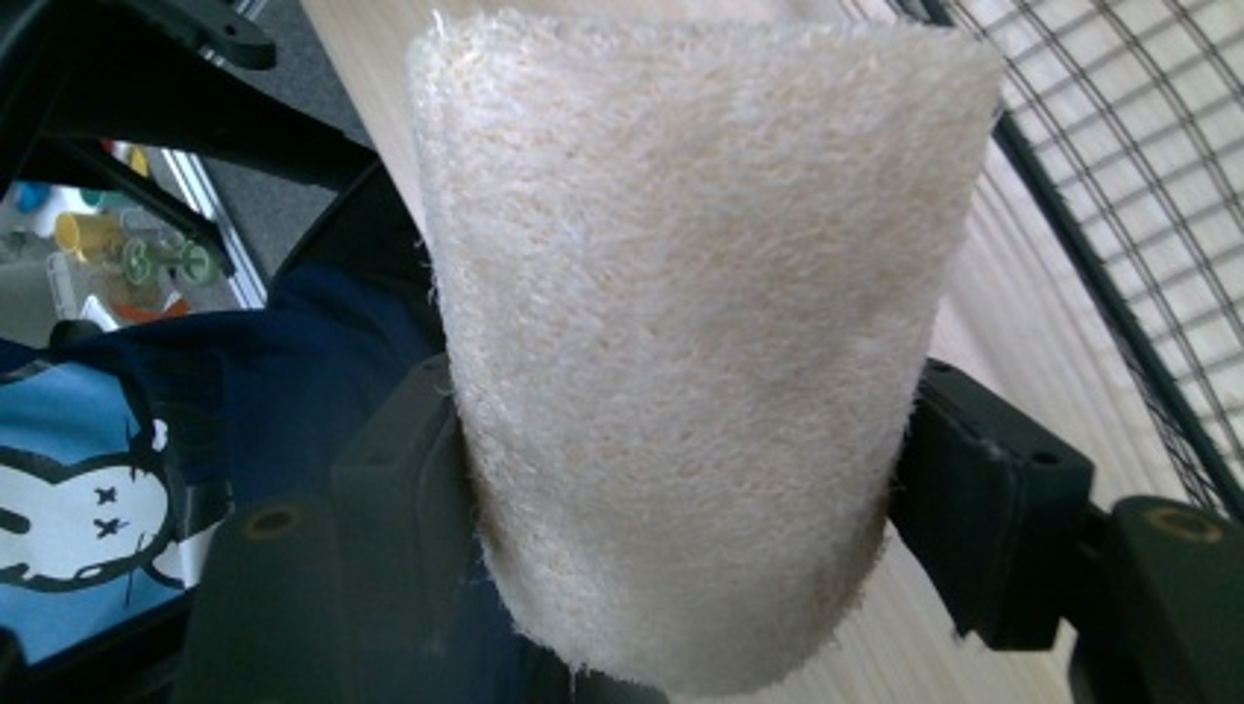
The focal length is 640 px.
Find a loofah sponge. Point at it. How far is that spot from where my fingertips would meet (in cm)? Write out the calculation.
Where the fingertips would meet: at (671, 388), depth ≈ 11.2 cm
Loofah sponge: at (696, 180), depth ≈ 5.2 cm
Ahead = object depth - fingertip depth = 5.2 - 11.2 = -6.0 cm
Right of the fingertips ≈ -0.3 cm
Down from the fingertips ≈ -2.0 cm
Straight-line distance = √(ahead² + right² + down²) = √((-6.0)² + (-0.3)² + (-2.0)²) = 6.3 cm
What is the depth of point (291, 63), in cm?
117.3
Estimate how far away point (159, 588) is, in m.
0.352
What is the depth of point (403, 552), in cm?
6.8
